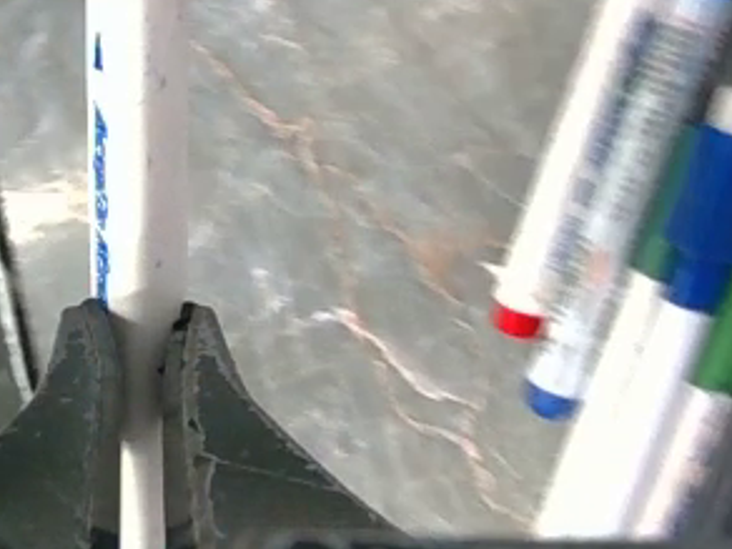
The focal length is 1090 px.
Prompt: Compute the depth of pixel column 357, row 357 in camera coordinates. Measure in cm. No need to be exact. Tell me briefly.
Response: Roughly 27 centimetres from the viewpoint.

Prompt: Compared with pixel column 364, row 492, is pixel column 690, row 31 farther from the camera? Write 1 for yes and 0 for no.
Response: 0

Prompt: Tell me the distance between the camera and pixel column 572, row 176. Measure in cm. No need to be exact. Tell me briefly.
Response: Roughly 23 centimetres.

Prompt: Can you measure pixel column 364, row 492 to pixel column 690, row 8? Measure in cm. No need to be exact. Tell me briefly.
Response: Straight line: 13 centimetres.

